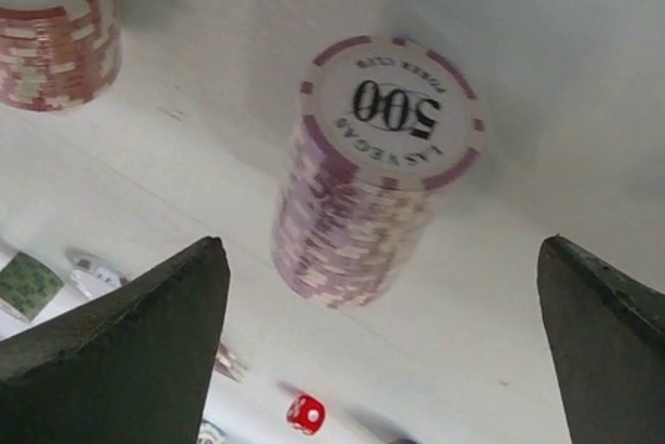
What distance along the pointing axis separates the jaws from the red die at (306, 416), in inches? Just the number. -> 2.0
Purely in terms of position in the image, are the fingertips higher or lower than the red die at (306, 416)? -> higher
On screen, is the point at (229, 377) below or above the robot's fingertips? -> below
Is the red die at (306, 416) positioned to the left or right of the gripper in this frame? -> left
